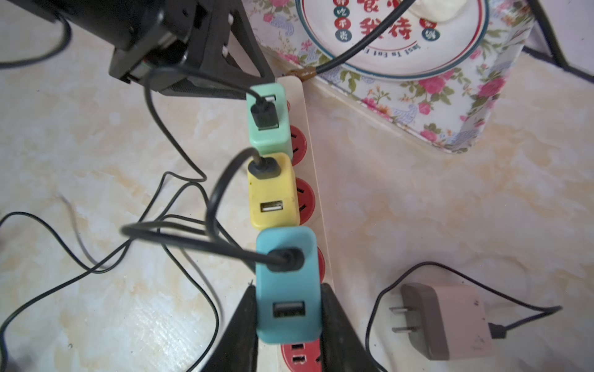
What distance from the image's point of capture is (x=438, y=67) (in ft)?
0.657

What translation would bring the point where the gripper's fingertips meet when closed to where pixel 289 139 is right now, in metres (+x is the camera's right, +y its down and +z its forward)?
(-0.001, -0.073, 0.031)

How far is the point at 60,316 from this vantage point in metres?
0.175

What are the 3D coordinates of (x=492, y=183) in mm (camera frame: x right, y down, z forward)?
(189, 4, 194)

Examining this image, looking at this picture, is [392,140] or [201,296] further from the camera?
[392,140]

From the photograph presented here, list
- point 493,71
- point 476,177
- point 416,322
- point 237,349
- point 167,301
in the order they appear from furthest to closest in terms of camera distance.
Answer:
point 493,71 → point 476,177 → point 167,301 → point 416,322 → point 237,349

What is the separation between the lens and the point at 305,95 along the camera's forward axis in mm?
226

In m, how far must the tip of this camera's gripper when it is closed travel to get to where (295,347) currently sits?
0.069

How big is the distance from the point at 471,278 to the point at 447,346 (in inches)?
2.34

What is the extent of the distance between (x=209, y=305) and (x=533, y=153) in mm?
325

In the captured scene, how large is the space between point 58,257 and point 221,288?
153mm

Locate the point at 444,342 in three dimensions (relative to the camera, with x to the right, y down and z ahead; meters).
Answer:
(0.103, 0.101, 0.138)

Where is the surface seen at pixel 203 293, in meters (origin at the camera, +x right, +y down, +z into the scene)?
(-0.072, 0.089, 0.175)

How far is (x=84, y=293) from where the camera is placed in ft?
0.589

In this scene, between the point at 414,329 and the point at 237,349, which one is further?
the point at 414,329

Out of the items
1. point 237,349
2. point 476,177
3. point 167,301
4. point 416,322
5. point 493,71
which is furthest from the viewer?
point 493,71

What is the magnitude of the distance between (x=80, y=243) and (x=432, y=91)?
371 mm

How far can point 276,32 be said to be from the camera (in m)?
0.247

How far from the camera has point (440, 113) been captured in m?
0.212

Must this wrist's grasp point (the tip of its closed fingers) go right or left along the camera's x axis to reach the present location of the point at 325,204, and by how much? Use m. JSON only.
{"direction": "right", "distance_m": 0.033}

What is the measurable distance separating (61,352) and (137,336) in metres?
0.062

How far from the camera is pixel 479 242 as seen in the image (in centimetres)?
18.0

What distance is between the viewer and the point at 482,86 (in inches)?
8.60

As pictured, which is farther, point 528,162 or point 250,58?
point 528,162

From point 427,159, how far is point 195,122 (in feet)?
0.778

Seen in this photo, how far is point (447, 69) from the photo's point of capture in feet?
0.641

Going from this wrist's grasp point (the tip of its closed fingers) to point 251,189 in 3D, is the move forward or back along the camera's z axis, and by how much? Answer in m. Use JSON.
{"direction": "forward", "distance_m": 0.023}
